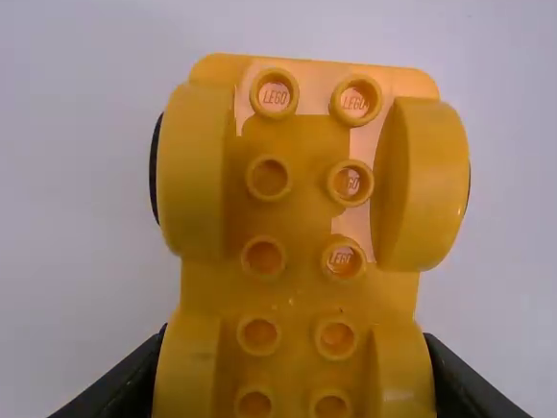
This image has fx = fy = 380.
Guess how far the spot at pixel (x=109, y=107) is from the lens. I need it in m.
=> 0.174 metres
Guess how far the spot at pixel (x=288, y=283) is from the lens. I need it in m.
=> 0.077 metres
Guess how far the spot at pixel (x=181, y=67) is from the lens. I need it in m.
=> 0.171 metres
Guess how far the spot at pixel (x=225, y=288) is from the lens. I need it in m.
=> 0.078 metres
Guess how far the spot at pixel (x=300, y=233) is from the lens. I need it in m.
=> 0.076 metres
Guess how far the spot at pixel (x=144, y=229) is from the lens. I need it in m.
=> 0.179 metres
